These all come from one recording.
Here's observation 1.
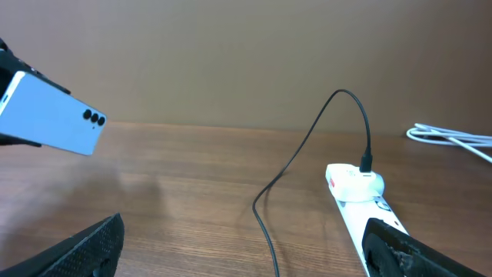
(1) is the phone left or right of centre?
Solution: left
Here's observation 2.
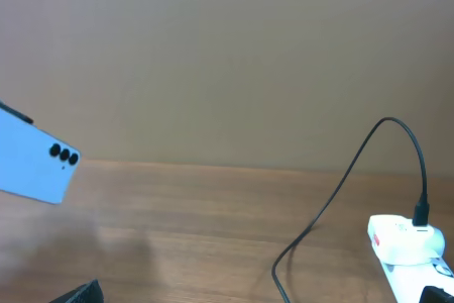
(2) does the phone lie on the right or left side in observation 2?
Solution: left
